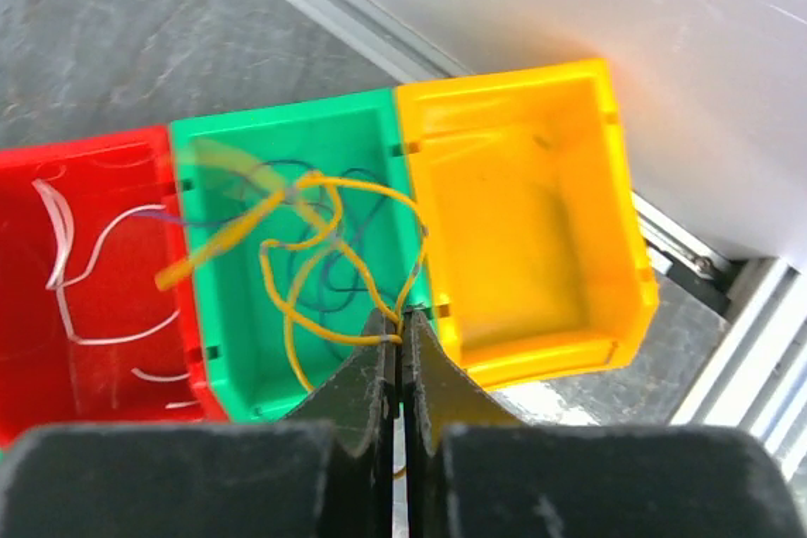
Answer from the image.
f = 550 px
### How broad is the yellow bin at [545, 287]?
Just about 11.4 centimetres.

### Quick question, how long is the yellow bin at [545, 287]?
It comes to about 17.9 centimetres.

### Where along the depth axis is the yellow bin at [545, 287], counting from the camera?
The depth is 37.0 centimetres.

